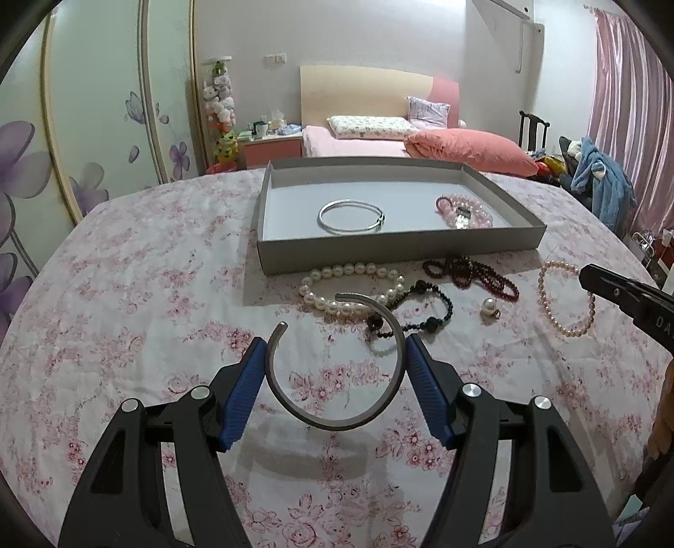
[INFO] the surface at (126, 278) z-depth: 8.2 inches
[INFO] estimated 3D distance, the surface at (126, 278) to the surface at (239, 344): 6.6 inches
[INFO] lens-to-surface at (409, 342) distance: 4.3 inches
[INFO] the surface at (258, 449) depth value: 4.5 inches
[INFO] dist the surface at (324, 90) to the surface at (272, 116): 19.2 inches
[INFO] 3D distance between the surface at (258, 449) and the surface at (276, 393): 1.7 inches
